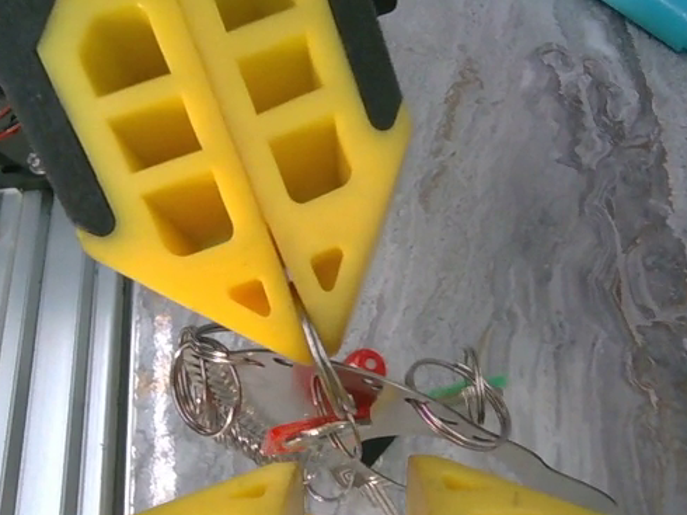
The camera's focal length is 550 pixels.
which farther the surface at (x=13, y=456) vs the surface at (x=551, y=124): The surface at (x=551, y=124).
which farther the surface at (x=170, y=112) vs the surface at (x=424, y=303): The surface at (x=424, y=303).
which farther the surface at (x=375, y=35) vs the surface at (x=411, y=2): The surface at (x=411, y=2).
